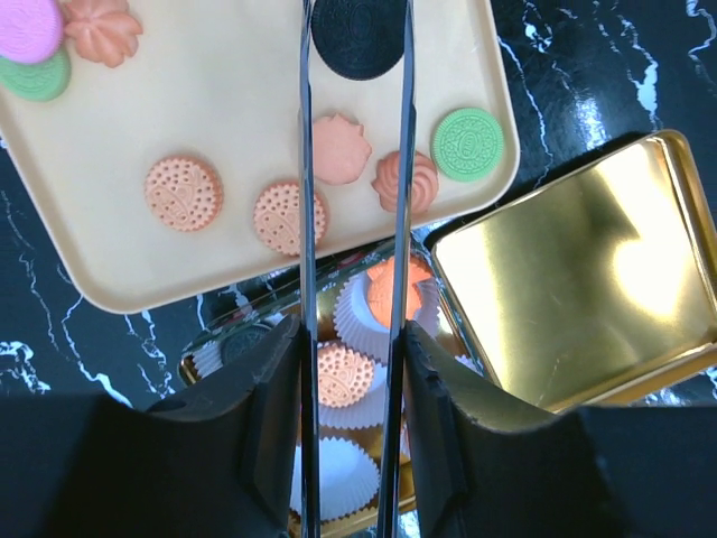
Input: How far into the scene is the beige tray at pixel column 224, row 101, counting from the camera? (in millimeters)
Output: 273 mm.
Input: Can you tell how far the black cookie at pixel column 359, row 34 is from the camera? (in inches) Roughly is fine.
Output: 7 in.
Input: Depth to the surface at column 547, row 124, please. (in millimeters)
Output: 279 mm.
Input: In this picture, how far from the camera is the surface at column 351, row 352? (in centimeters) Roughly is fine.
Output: 30 cm.
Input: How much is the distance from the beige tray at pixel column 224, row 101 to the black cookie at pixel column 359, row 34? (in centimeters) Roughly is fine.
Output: 13 cm.
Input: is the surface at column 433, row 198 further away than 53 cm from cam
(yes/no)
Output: No.
